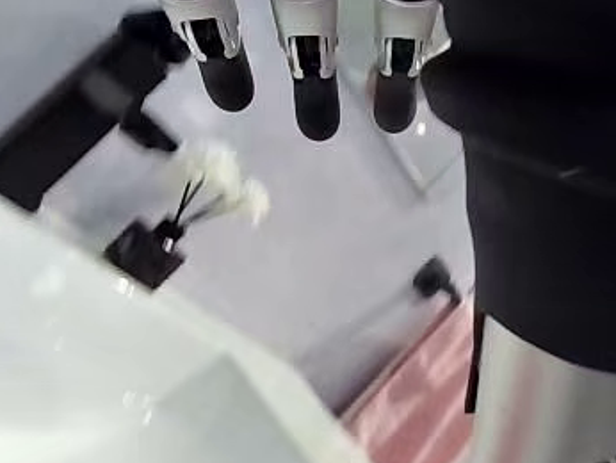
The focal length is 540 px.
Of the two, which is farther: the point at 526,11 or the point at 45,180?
the point at 45,180

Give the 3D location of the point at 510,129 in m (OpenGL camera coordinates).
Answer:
(0.022, 0.011, -0.056)

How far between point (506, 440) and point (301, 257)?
1.962ft

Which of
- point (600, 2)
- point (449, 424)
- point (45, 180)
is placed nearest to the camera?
point (600, 2)

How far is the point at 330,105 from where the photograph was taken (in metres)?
0.20

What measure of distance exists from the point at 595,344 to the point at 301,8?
0.13 m

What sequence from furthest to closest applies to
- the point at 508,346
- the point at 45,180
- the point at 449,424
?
the point at 449,424 > the point at 45,180 > the point at 508,346

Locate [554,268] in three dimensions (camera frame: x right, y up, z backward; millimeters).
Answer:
(30, -5, -62)

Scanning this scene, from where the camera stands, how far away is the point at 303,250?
67.3 cm

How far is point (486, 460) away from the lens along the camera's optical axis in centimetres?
8.8

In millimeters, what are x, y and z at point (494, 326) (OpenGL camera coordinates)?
(27, -14, -76)

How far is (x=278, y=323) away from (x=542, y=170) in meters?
0.65

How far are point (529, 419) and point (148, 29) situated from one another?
0.42 m

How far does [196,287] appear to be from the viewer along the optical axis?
1.953 feet

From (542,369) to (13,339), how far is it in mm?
372

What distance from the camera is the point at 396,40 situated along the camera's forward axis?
0.16 meters

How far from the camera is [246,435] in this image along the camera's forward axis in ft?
1.53

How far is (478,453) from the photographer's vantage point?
92 millimetres

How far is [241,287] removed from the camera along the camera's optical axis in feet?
2.09

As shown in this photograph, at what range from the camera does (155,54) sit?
421 millimetres
